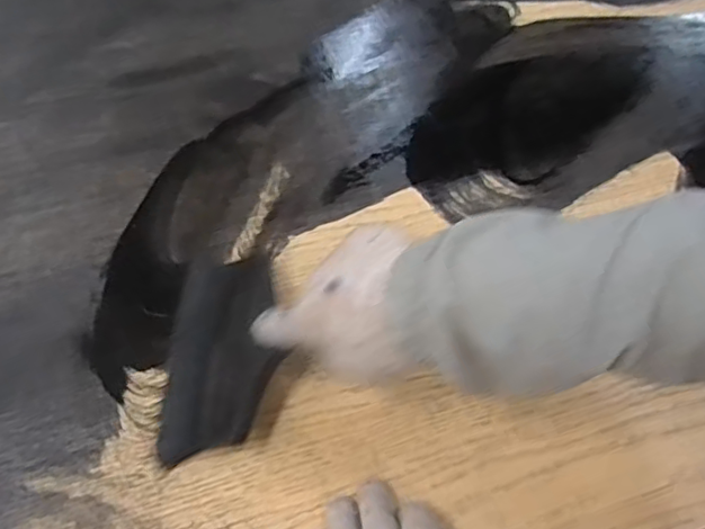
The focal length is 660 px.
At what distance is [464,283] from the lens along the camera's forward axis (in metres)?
0.366

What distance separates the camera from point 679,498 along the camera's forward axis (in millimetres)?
510

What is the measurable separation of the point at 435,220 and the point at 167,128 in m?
0.283

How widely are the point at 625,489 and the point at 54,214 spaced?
53.9 cm

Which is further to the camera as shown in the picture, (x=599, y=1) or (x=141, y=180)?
(x=599, y=1)

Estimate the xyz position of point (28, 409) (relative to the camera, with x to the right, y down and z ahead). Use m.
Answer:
(-0.254, 0.114, 0.518)

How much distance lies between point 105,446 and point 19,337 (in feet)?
0.396

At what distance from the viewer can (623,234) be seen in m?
0.345

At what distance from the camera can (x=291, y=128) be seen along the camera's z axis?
663 mm

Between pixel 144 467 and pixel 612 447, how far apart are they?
0.366 m

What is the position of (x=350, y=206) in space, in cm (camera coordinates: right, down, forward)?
(-0.2, -5.5, 62.5)

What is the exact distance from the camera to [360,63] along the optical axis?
0.715 m

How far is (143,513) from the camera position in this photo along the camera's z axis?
48.4 cm

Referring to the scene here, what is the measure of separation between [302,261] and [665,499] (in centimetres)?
34.9

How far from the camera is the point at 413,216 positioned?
0.621m

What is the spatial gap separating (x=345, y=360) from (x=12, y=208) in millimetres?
378

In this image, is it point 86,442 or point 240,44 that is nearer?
point 86,442

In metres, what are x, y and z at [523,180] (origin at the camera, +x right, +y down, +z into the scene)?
(0.168, -0.082, 0.648)

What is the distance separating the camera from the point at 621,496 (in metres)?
0.509

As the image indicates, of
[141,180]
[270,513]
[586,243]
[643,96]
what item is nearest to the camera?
[586,243]

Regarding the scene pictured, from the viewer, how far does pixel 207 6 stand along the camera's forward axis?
2.437 ft

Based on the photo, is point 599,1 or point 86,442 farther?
point 599,1

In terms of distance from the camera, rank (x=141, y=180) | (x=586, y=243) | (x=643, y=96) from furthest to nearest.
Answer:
(x=643, y=96)
(x=141, y=180)
(x=586, y=243)
